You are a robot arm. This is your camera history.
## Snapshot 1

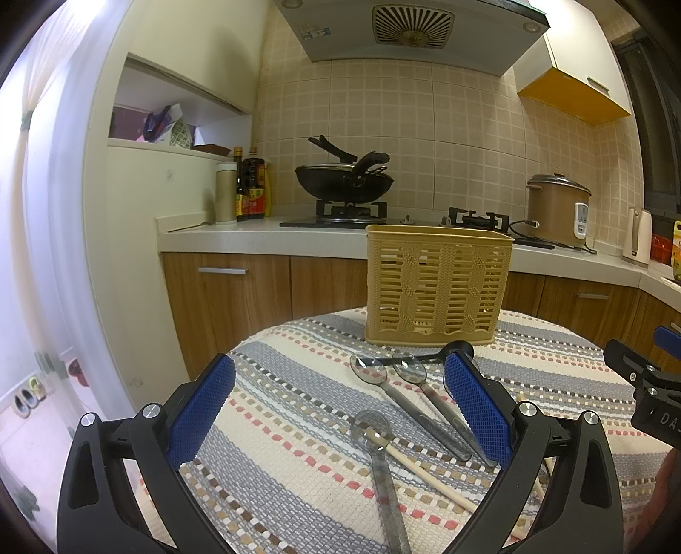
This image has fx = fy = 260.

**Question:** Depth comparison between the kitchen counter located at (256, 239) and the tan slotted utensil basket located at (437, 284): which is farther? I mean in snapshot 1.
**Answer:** The kitchen counter.

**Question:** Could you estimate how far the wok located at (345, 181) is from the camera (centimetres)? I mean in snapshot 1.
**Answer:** ~68.1 cm.

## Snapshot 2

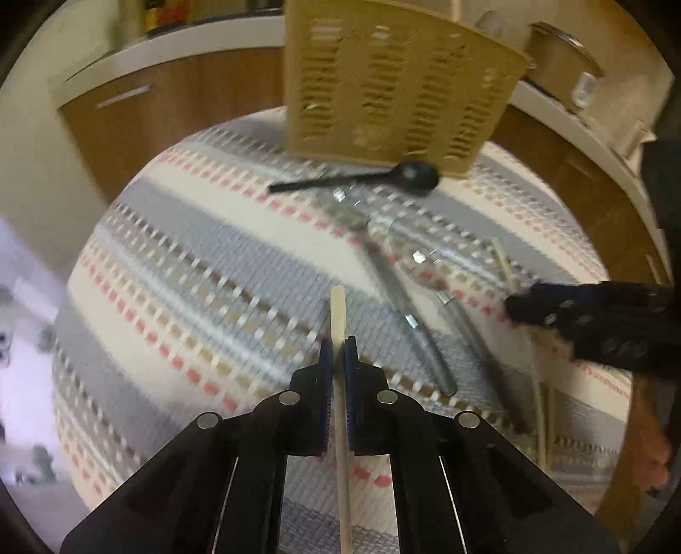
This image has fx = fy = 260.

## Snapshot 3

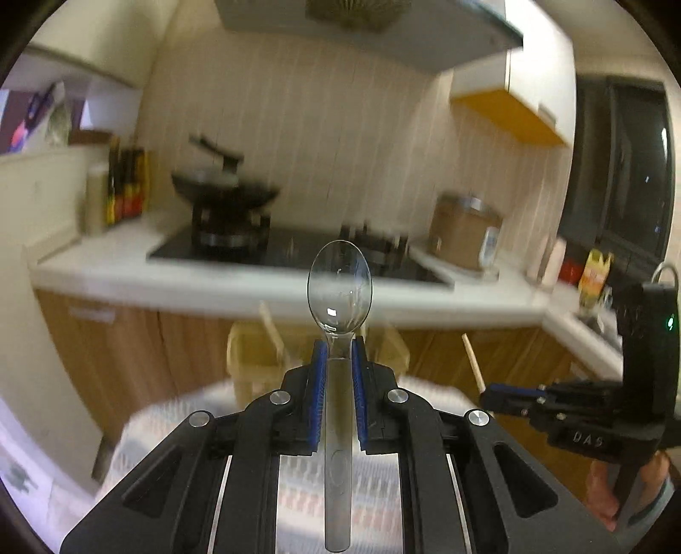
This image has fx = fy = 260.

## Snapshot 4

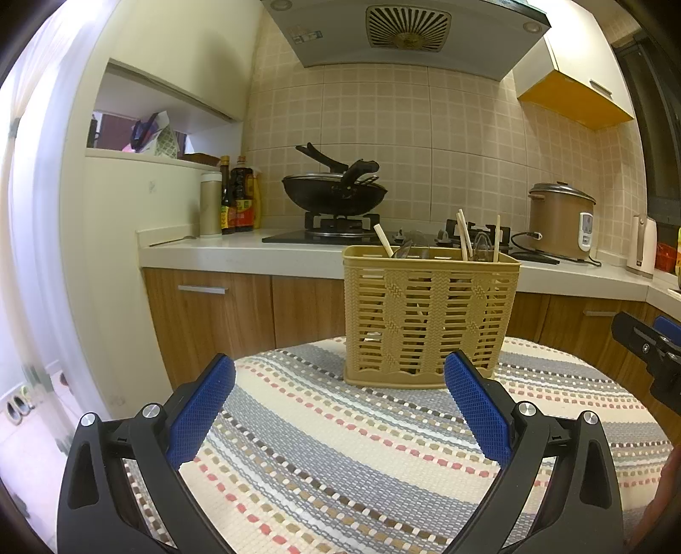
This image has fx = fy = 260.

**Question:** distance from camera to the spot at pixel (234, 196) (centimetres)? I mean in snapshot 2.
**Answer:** ~20.0 cm.

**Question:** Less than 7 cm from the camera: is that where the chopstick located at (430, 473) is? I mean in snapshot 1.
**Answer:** No.

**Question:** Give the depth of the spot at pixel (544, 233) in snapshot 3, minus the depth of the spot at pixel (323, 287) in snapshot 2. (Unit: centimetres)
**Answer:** 87.4 cm.

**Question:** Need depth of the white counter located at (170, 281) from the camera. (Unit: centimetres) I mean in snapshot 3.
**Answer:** ~38.0 cm.

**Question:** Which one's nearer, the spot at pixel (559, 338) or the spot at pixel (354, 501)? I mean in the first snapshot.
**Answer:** The spot at pixel (354, 501).

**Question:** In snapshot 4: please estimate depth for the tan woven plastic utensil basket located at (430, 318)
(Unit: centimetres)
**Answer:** ~24.7 cm.

